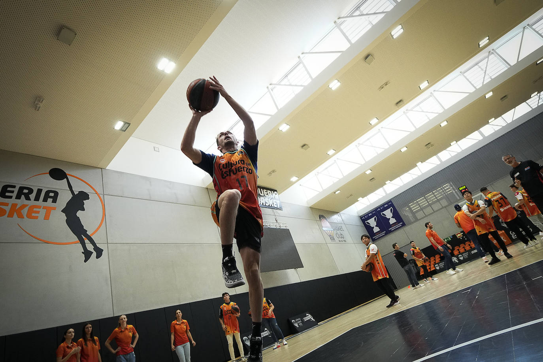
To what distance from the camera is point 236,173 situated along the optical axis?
88.8 inches

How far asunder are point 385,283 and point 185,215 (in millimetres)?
5971

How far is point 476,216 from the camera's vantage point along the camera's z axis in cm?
615

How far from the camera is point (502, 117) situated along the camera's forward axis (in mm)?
15367

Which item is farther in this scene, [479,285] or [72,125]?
[72,125]

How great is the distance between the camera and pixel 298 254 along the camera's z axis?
1192cm

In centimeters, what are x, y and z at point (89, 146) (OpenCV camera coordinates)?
(-439, -84, 688)

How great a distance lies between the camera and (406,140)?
12.9m

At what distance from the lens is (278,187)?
13141mm

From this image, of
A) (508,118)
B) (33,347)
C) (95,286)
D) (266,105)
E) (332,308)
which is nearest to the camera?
(33,347)

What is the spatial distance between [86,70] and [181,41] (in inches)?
70.7

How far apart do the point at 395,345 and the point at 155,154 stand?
8.97m

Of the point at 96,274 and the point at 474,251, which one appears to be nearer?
the point at 96,274

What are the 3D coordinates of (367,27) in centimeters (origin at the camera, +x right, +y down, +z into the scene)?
(287, -459, 848)

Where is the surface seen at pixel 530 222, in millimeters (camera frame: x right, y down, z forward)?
(9227, 1485, 10133)

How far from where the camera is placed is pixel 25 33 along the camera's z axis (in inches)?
170

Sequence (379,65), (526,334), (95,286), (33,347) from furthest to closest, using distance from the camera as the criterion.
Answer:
(379,65), (95,286), (33,347), (526,334)

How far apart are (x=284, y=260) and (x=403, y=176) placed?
1146 centimetres

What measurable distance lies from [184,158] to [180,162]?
9.4 inches

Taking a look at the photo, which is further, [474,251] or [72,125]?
[474,251]

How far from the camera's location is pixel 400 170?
1576 centimetres

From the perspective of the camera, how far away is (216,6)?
492 centimetres

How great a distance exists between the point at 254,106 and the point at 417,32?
17.5ft
